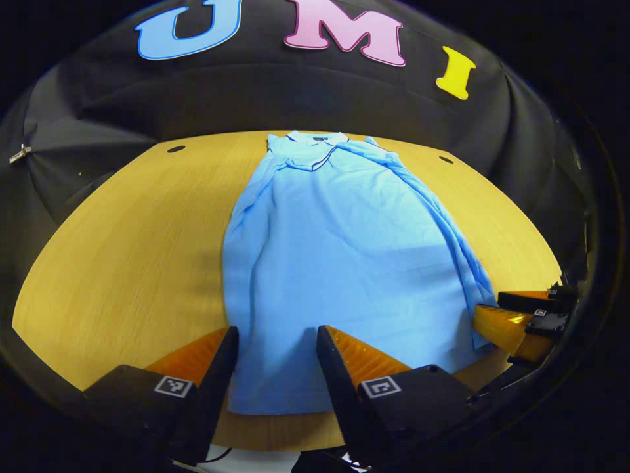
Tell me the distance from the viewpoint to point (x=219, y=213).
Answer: The camera is separated from point (x=219, y=213) by 24.5 cm.
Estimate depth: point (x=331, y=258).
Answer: In camera coordinates, point (x=331, y=258) has a depth of 20.6 cm.
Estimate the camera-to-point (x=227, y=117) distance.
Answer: The estimated depth of point (x=227, y=117) from the camera is 48.1 cm.
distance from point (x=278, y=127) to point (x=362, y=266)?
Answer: The distance separating point (x=278, y=127) and point (x=362, y=266) is roughly 55.1 cm.
